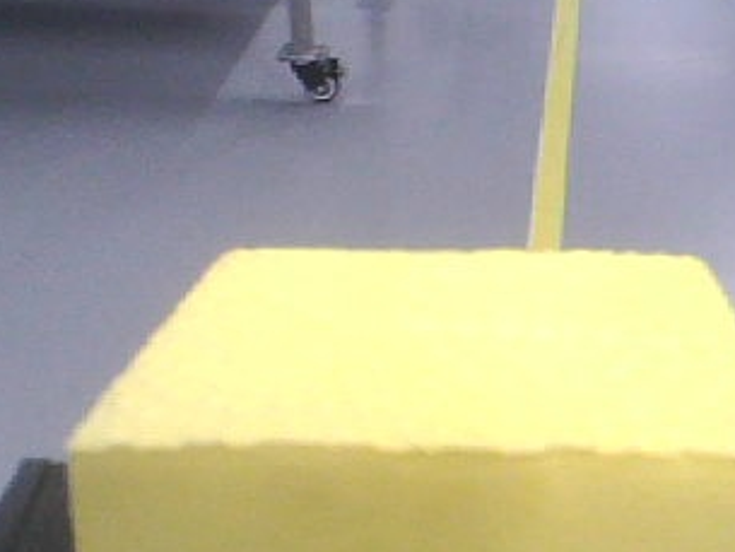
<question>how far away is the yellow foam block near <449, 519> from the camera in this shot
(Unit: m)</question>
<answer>0.080</answer>
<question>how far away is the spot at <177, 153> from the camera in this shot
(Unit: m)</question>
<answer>2.174</answer>
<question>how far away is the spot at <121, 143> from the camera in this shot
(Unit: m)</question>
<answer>2.219</answer>
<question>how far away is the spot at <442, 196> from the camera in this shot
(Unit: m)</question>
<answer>2.010</answer>
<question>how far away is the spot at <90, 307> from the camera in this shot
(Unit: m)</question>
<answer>1.801</answer>
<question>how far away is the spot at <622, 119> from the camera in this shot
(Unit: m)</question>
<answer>2.203</answer>
